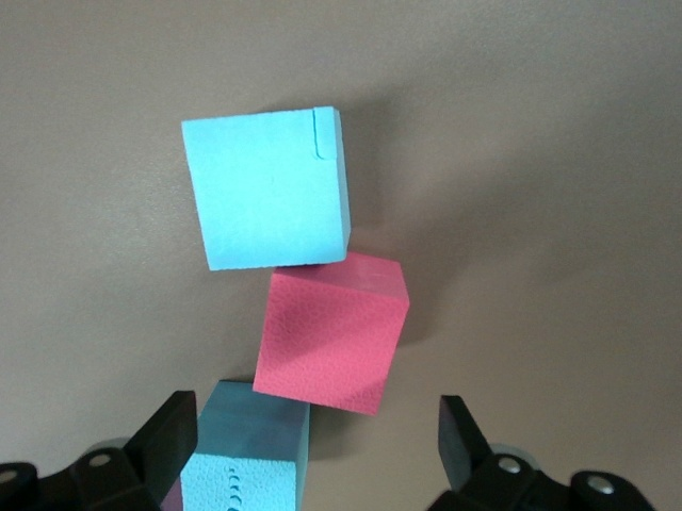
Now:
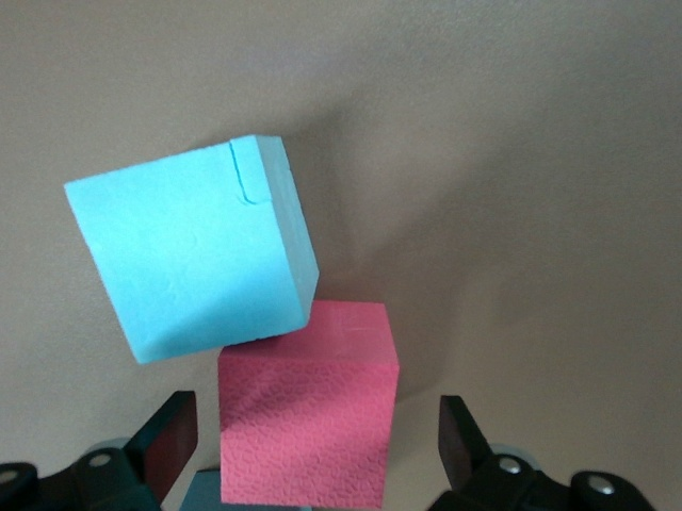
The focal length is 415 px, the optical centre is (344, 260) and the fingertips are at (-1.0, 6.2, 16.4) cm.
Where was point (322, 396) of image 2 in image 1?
[347, 317]
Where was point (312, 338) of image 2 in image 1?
[343, 274]
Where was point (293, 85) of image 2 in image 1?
[356, 70]
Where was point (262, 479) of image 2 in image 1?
[288, 377]
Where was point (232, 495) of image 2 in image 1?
[262, 386]
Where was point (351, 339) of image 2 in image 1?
[373, 280]
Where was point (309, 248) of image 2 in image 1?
[348, 205]
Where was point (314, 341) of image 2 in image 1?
[345, 276]
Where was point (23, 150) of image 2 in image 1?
[127, 89]
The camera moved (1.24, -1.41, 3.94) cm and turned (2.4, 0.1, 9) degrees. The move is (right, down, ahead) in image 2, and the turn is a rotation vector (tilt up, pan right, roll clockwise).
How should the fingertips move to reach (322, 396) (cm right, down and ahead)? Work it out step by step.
Match in image 1: (347, 317)
Lens distortion: small
Corrected for the turn = (347, 317) rotated by (-2.4, -0.1, -9) degrees = (357, 334)
Parallax in y = 334 - 396 = -62 px
Pixels from centre = 334 - 260 = 74 px
Depth = (focal length * move down - pixels from centre * move ahead) / parallax = (415 * (-1.41) - 74 * 3.94) / (-62) = (-585.15 - 291.56) / (-62) = -876.71 / (-62) = 14.1 cm
Right of the camera = (x - centre x) * depth / focal length = (322 - 344) * 14.1 / 415 = -0.7 cm
Down from the camera = (y - centre y) * depth / focal length = (396 - 260) * 14.1 / 415 = 4.6 cm
From the fingertips = (right, down, depth) - fingertips = (-0.7, 4.6, 14.1) - (-1.0, 6.2, 16.4) = (0.3, -1.6, -2.3) cm
Between the fingers? maybe
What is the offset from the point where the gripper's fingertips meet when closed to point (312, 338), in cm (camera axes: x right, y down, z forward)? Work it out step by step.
Match in image 1: (343, 274)
Lens distortion: small
Corrected for the turn = (343, 274) rotated by (-2.4, -0.1, -9) degrees = (346, 291)
Parallax in y = 291 - 338 = -47 px
Pixels from centre = 291 - 260 = 31 px
Depth = (focal length * move down - pixels from centre * move ahead) / parallax = (415 * (-1.41) - 31 * 3.94) / (-47) = (-585.15 - 122.14) / (-47) = -707.29 / (-47) = 15.0 cm
Right of the camera = (x - centre x) * depth / focal length = (312 - 344) * 15.0 / 415 = -1.2 cm
Down from the camera = (y - centre y) * depth / focal length = (338 - 260) * 15.0 / 415 = 2.8 cm
From the fingertips = (right, down, depth) - fingertips = (-1.2, 2.8, 15.0) - (-1.0, 6.2, 16.4) = (-0.2, -3.4, -1.4) cm
Between the fingers? no
